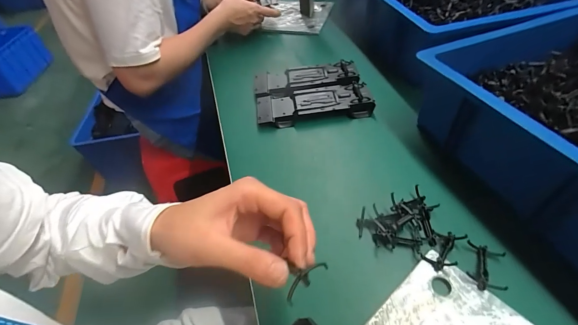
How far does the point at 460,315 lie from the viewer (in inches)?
10.45

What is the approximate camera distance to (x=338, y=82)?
20.60 inches

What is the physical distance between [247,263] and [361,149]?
0.948 ft

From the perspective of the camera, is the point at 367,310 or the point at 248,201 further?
the point at 367,310

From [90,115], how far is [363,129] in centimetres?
144.0

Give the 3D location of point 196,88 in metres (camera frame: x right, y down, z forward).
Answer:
(-0.227, -0.182, 0.704)

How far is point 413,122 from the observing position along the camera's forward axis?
464 mm

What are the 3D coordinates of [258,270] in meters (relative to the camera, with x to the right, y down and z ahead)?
(-0.021, 0.075, 0.200)

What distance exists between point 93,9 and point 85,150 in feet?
3.170

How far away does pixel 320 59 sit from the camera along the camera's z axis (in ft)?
2.110

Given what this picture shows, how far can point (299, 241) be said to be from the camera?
206 millimetres

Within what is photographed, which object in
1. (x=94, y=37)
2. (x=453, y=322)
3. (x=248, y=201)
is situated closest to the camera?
(x=248, y=201)

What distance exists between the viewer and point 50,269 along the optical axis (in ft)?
1.061

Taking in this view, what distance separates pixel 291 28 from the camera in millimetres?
748

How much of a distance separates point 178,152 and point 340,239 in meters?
0.598

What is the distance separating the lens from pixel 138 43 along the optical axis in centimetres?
51.3

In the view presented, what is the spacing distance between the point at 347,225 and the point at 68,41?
659mm

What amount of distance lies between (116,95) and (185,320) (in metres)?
0.540

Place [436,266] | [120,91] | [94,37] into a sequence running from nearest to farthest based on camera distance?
[436,266] → [94,37] → [120,91]

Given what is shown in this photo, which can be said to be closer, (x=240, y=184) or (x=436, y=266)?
(x=240, y=184)

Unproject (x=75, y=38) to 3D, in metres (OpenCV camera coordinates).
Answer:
(-0.429, -0.250, 0.576)

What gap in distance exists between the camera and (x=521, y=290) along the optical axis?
1.025ft

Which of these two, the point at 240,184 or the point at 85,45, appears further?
the point at 85,45
